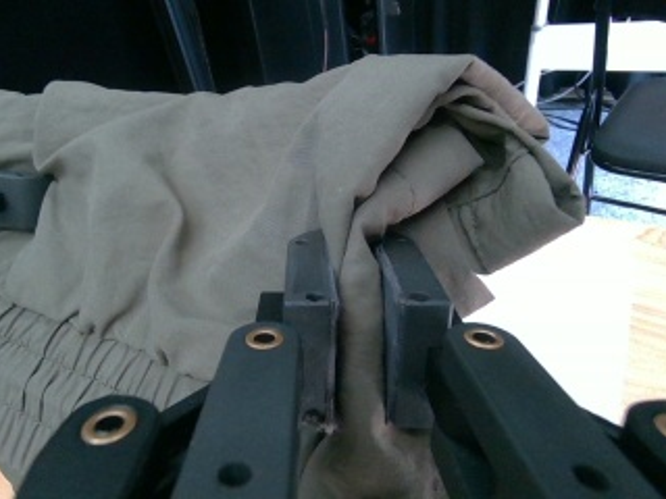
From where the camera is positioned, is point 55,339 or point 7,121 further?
point 7,121

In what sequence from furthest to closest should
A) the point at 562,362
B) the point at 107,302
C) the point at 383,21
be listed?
the point at 383,21 → the point at 562,362 → the point at 107,302

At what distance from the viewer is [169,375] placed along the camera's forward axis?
11.6 cm

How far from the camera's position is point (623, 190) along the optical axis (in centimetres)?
140.0

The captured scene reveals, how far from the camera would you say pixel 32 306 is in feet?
0.51

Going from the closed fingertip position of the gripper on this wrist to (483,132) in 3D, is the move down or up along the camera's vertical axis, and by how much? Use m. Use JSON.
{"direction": "up", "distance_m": 0.032}

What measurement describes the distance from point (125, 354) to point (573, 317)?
0.33m

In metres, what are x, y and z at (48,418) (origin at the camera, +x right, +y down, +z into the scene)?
(-0.086, 0.051, 0.130)

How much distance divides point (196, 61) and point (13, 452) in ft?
5.12

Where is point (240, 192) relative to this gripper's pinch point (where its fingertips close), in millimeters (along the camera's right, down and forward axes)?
(-30, -24, 25)

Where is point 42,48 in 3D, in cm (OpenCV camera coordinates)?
(-80.0, -55.4, 118.6)

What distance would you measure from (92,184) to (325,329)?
12.3cm

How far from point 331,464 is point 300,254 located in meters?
0.04

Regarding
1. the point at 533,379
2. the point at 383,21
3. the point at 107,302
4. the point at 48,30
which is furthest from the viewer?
the point at 383,21

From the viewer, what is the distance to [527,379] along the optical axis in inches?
2.49

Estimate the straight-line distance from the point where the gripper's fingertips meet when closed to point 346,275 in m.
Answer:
0.02

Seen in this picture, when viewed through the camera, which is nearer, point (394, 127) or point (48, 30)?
point (394, 127)

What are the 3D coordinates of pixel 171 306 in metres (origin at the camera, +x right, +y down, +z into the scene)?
(-0.045, 0.016, 0.123)

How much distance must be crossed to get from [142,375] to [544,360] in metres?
0.29

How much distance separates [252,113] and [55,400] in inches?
4.37

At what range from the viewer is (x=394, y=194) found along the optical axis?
0.10 m

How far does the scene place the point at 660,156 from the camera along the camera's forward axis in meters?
0.81

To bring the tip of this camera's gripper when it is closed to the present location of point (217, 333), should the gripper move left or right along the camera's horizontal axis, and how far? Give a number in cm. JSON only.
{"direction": "left", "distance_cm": 3.0}

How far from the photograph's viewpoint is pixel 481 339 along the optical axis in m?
0.07

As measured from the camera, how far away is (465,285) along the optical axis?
115mm

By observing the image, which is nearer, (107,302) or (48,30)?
(107,302)

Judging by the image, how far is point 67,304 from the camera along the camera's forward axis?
146 millimetres
